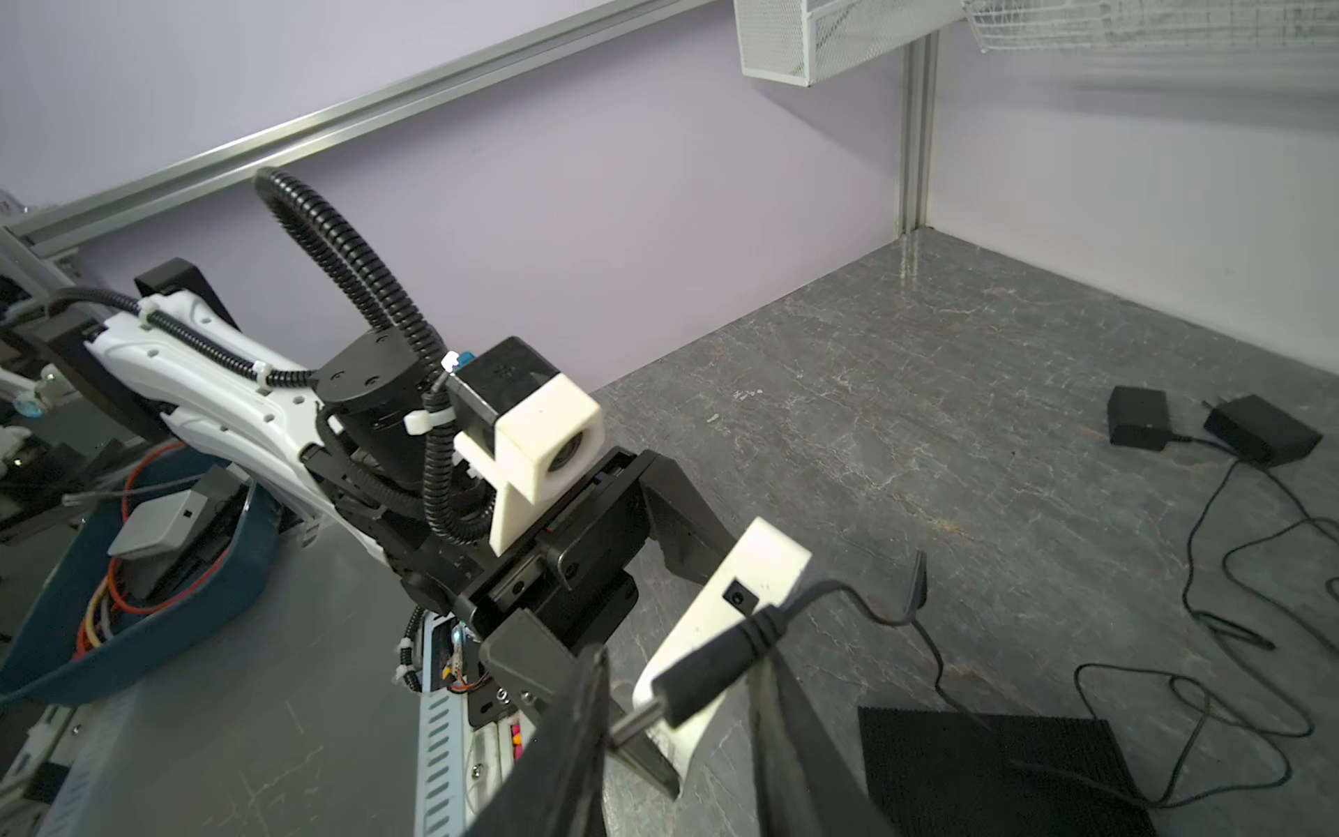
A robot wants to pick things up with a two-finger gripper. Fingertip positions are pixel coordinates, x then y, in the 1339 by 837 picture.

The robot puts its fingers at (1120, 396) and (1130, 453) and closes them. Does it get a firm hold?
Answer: Yes

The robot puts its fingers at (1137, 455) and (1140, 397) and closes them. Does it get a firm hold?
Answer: Yes

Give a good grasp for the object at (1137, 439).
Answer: [[1097, 418], [1207, 440]]

